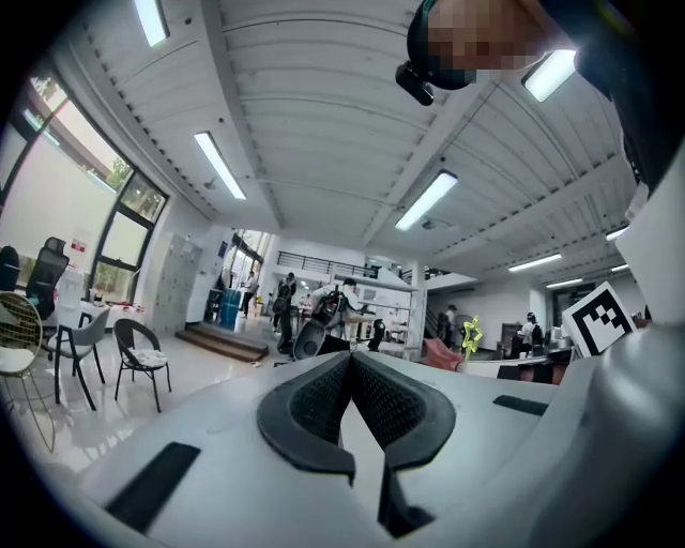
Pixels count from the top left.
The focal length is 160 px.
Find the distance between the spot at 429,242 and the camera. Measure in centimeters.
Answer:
322.9 centimeters
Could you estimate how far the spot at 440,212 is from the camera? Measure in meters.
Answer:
2.239 meters
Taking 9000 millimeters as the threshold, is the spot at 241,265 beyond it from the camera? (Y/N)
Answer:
N
